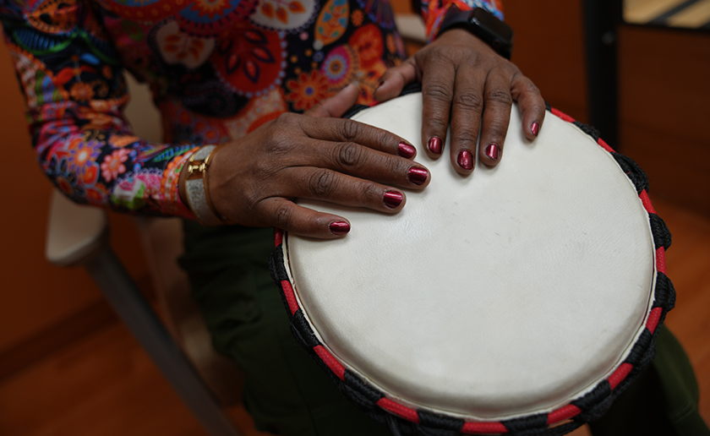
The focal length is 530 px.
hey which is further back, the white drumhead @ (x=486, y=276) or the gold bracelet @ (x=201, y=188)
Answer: the gold bracelet
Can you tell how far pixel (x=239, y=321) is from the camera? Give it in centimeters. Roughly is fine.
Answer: 55 centimeters
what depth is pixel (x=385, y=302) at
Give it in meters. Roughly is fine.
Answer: 0.37 meters
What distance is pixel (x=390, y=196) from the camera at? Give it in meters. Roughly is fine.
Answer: 0.39 meters
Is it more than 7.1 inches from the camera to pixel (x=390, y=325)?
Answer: yes
